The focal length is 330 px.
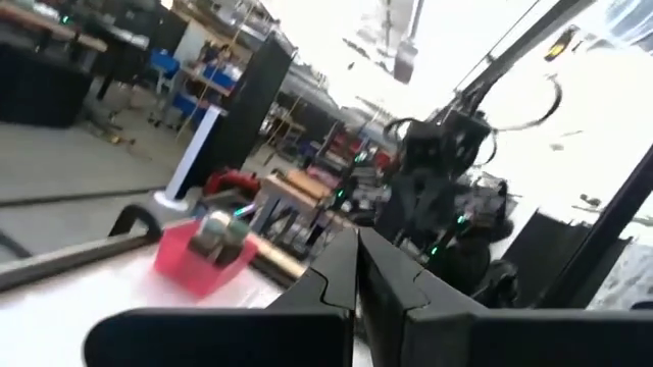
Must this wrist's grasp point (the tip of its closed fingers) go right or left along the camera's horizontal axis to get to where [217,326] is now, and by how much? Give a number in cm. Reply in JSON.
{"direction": "left", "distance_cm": 2.2}

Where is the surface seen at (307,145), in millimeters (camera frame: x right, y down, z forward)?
(-309, -607, 4893)

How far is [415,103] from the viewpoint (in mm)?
4696

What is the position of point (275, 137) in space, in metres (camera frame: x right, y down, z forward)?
(-0.783, -0.734, 4.928)

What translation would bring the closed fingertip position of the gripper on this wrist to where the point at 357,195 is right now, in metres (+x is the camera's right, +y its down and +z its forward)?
(0.027, -0.008, 0.313)

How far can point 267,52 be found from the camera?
130.17 inches

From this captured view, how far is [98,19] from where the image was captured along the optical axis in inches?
134.85

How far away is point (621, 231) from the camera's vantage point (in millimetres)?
623

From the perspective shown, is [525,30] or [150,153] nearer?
[525,30]

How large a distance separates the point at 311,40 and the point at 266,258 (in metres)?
4.58

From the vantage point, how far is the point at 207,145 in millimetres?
2946

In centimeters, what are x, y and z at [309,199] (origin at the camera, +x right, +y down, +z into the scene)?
(-10.9, 7.5, 191.6)

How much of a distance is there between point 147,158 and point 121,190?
102.4cm

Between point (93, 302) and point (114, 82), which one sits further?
point (114, 82)

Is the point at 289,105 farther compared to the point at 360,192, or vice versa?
the point at 289,105

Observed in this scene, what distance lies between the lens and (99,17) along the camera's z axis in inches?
135.55

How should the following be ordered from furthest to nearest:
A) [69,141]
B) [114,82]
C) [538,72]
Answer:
1. [114,82]
2. [538,72]
3. [69,141]

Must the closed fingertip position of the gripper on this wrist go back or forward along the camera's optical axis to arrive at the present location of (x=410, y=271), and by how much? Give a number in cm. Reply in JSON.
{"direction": "back", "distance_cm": 3.7}

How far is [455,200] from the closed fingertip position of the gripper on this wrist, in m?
0.30

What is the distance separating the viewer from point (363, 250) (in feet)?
0.29

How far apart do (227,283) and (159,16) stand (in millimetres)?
4526

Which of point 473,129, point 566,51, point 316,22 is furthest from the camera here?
point 316,22

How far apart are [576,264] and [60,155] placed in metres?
3.31

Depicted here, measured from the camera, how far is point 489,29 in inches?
107.65

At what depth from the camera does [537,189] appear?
4.45 meters

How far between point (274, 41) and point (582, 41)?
294.2cm

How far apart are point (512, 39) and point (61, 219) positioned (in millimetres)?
3271
